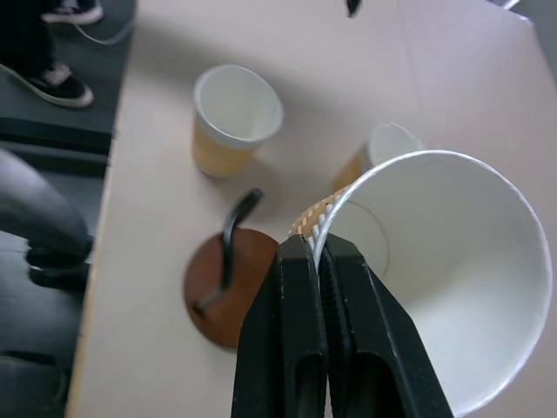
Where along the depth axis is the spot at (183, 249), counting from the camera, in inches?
In camera coordinates, the spot at (183, 249) has a depth of 12 in.
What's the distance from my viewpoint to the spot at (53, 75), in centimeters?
The depth of the spot at (53, 75) is 107 cm.
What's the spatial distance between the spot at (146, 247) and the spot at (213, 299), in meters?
The estimated distance from the spot at (213, 299) to the spot at (146, 247) is 0.07 m.
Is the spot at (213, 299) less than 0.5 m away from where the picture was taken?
Yes
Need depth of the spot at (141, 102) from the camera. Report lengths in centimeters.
The camera sees the spot at (141, 102) at a depth of 35 cm.
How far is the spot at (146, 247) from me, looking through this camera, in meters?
The spot at (146, 247) sits 0.30 m from the camera.
